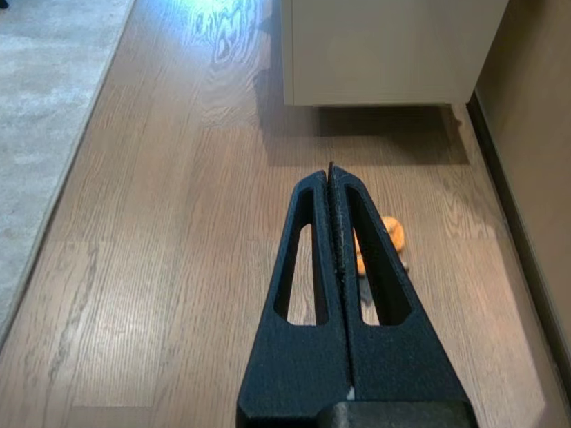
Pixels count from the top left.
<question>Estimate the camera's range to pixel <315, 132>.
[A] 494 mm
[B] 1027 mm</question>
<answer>[B] 1027 mm</answer>
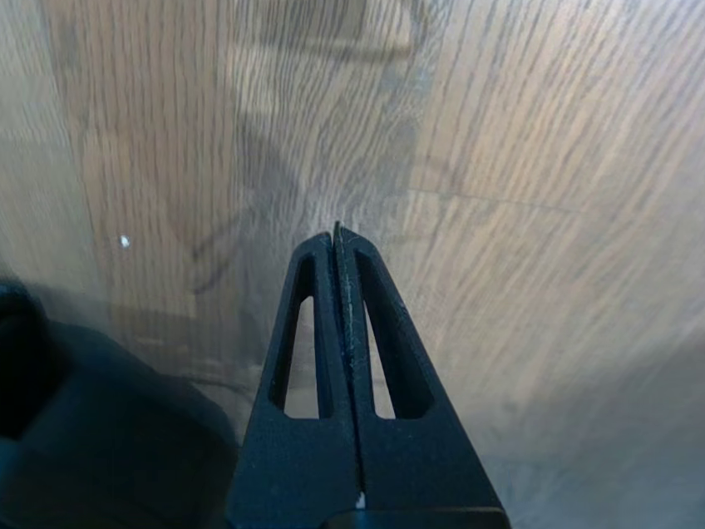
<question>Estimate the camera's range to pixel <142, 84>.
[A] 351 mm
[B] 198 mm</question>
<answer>[A] 351 mm</answer>
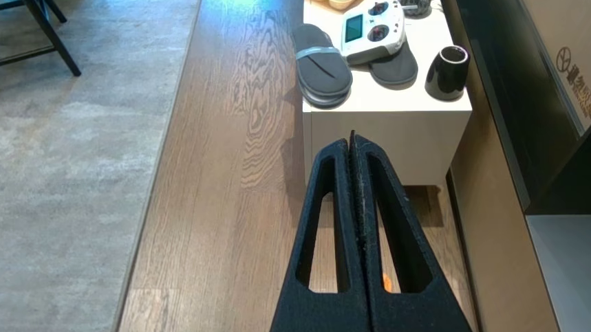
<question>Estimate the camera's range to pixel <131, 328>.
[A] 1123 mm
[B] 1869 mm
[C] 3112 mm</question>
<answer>[A] 1123 mm</answer>
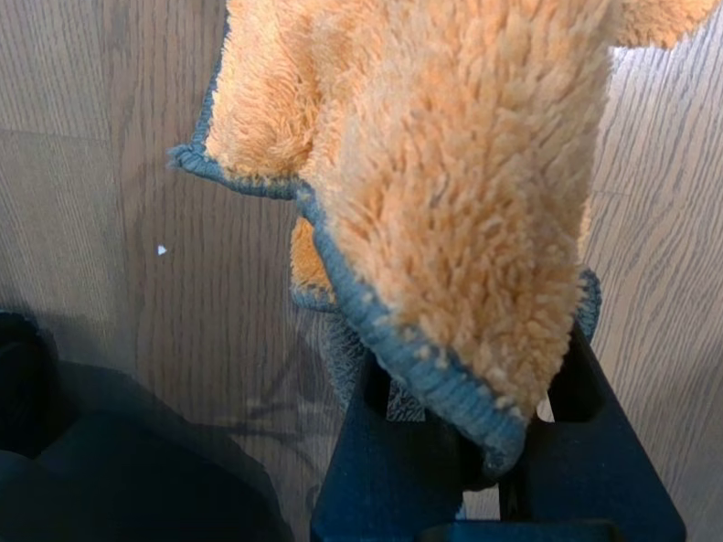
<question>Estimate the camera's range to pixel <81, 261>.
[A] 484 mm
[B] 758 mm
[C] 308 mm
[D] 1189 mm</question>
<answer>[A] 484 mm</answer>
